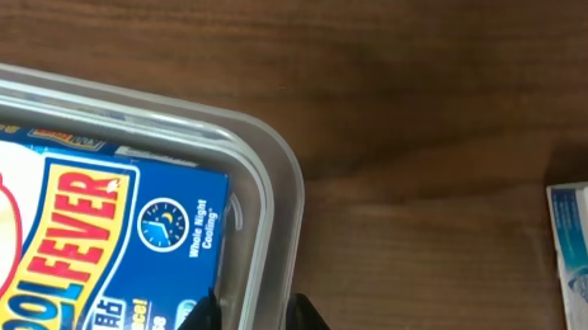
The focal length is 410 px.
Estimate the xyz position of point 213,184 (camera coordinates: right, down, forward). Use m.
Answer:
(-0.032, 0.008, 0.160)

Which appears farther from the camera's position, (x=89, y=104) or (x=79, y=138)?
(x=89, y=104)

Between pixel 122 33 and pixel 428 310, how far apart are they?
195mm

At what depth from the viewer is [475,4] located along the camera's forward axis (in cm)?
20.2

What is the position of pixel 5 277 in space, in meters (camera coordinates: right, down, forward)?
(-0.115, 0.045, 0.151)

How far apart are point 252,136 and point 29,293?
0.114m

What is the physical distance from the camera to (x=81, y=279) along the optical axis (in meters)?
0.153

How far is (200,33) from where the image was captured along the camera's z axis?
196 mm

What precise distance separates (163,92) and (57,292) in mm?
100

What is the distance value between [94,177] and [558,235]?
0.651 feet

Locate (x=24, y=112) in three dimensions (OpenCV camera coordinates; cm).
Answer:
(-13.1, -2.6, 18.8)

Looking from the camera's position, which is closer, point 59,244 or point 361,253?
point 59,244

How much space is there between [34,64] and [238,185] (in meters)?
0.118

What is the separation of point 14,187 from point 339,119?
14.3 cm

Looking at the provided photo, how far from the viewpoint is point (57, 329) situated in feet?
0.498

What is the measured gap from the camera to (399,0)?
0.201 meters

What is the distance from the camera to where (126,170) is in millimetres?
157

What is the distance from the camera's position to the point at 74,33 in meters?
0.193

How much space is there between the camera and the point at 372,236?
195 millimetres

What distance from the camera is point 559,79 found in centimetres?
20.2
